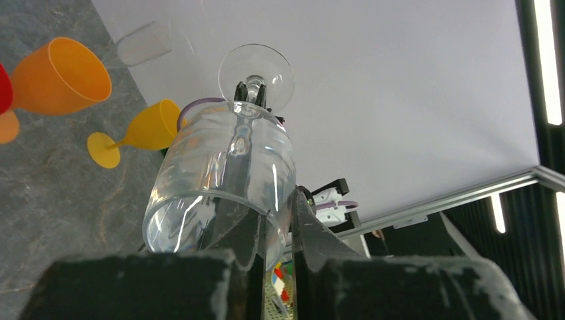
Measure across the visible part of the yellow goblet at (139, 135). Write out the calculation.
Physical size ≈ 17.6 cm
Endpoints: (92, 158), (178, 117)
Apparent size = sqrt((178 - 92)^2 + (158 - 117)^2) = 95 px
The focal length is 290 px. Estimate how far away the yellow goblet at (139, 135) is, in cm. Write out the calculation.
Depth = focal length * physical size / apparent size = 290 * 17.6 / 95 = 53.7 cm
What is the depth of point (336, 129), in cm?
79.0
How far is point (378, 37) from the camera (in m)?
0.71
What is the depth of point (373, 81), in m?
0.74
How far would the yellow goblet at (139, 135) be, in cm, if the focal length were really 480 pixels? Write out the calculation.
Depth = focal length * physical size / apparent size = 480 * 17.6 / 95 = 88.9 cm
